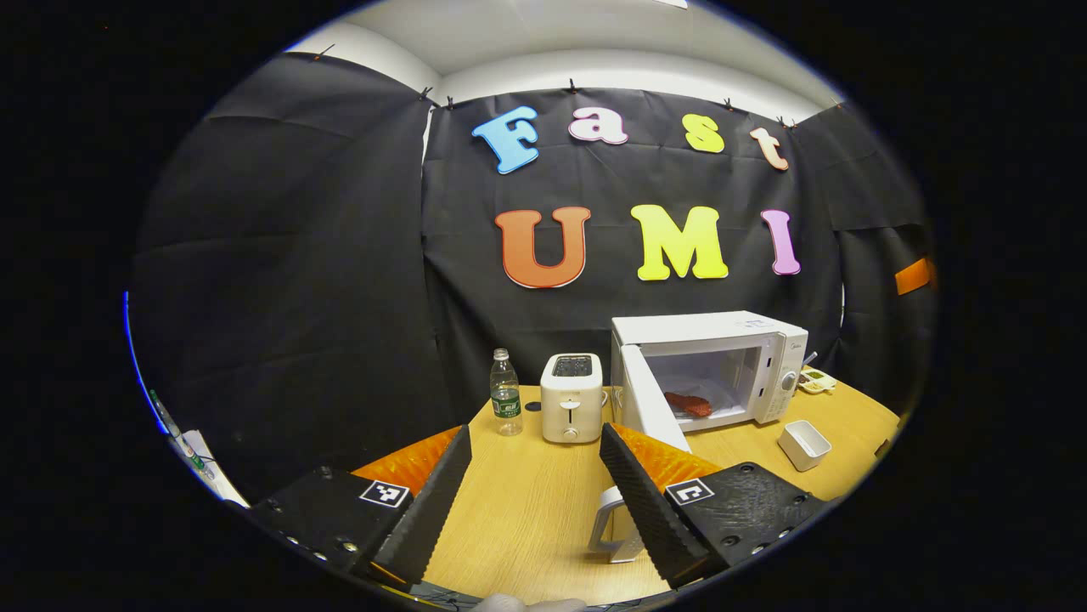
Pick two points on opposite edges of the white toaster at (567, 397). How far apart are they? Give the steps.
Actual size: about 11.5 cm
Edges: (541, 398), (604, 396)
Size in pixels = sqrt((604 - 541)^2 + (398 - 396)^2) = 63 px
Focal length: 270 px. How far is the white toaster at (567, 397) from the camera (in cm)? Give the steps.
Distance from the camera = focal length * actual size / size in pixels = 270 * 11.5 / 63 = 49.3 cm
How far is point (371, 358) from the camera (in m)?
0.63
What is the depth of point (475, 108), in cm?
78.5
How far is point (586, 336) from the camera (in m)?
0.84
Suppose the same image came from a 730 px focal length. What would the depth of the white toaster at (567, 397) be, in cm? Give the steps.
Distance from the camera = focal length * actual size / size in pixels = 730 * 11.5 / 63 = 133.3 cm
